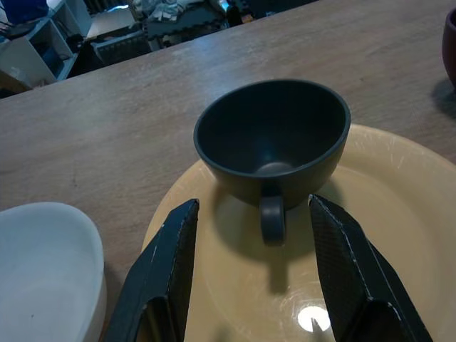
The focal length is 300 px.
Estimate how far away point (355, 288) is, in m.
0.070
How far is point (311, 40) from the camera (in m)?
0.428
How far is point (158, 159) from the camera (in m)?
0.310
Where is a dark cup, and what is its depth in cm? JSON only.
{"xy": [272, 139], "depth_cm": 24.5}
